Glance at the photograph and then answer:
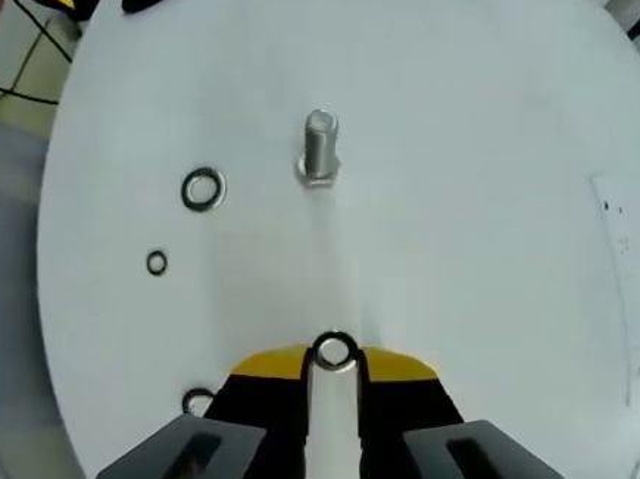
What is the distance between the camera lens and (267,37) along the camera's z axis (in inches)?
10.23

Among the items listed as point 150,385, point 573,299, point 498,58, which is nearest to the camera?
point 150,385

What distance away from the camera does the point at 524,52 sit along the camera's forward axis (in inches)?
11.18

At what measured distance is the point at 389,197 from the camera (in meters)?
0.23

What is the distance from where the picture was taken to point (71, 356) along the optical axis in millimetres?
186

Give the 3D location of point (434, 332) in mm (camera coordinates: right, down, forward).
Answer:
(82, 68, 208)

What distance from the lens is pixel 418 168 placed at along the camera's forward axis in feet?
0.77

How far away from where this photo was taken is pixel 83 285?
0.655ft

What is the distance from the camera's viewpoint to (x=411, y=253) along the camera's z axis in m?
0.22

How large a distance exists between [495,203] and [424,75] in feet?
0.45

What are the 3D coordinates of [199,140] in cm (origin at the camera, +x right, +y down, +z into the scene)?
(-9.8, -7.9, 23.1)

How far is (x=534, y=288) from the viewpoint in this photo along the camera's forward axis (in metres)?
0.22

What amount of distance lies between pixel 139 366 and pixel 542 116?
44.6cm

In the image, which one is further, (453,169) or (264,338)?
(453,169)

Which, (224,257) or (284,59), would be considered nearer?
(224,257)

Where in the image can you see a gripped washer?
(333, 353)

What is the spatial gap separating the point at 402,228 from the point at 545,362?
0.18 metres

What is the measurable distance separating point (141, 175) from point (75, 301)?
0.12 meters
